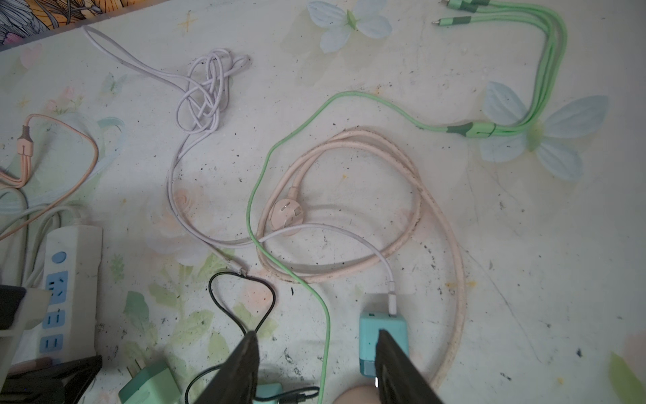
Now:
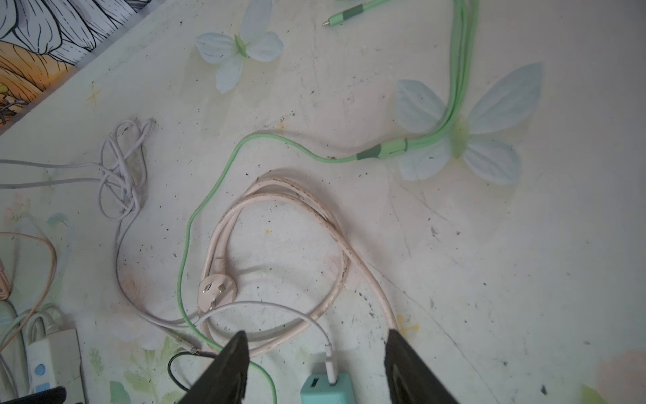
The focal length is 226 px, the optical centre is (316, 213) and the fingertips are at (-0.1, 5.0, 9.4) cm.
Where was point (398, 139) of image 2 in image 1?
[488, 123]
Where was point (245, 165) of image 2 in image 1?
[334, 116]
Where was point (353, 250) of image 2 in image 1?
[434, 201]
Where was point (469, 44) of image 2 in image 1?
[555, 68]
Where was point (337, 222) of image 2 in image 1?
[420, 178]
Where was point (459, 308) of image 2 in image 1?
[514, 273]
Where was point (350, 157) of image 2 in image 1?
[440, 128]
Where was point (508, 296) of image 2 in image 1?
[559, 270]
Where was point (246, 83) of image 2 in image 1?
[350, 50]
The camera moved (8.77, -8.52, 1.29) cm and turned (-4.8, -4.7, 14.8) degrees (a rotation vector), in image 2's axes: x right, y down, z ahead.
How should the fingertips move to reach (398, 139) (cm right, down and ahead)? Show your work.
Same point in image 1: (488, 123)
Lens distortion: small
Corrected for the turn = (488, 123) rotated by (4.8, 4.7, -14.8) degrees = (493, 44)
Disparity in x = 493 - 398 = 95 px
Pixels from centre = 493 - 316 = 177 px
Depth = (focal length * move right - pixels from centre * move ahead) / disparity = (226 * 8.77 - 177 * 1.29) / 95 = (1982.02 - 228.33) / 95 = 1753.69 / 95 = 18.5 cm
Right of the camera: about 6.6 cm
Down from the camera: about -5.6 cm
From the fingertips = (right, down, depth) - fingertips = (6.6, -5.6, 18.5) - (-0.1, 5.0, 9.4) = (6.7, -10.6, 9.1) cm
If I closed now, would that point be between the fingertips? no
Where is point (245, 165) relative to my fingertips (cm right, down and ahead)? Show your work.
Same point in image 1: (334, 116)
Lens distortion: small
Corrected for the turn = (334, 116) rotated by (4.8, 4.7, -14.8) degrees = (325, 88)
Disparity in x = 325 - 245 = 80 px
Pixels from centre = 325 - 316 = 9 px
Depth = (focal length * move right - pixels from centre * move ahead) / disparity = (226 * 8.77 - 9 * 1.29) / 80 = (1982.02 - 11.61) / 80 = 1970.41 / 80 = 24.6 cm
Right of the camera: about -7.8 cm
Down from the camera: about -4.9 cm
From the fingertips = (right, down, depth) - fingertips = (-7.8, -4.9, 24.6) - (-0.1, 5.0, 9.4) = (-7.7, -9.9, 15.2) cm
If I closed now, would that point be between the fingertips? no
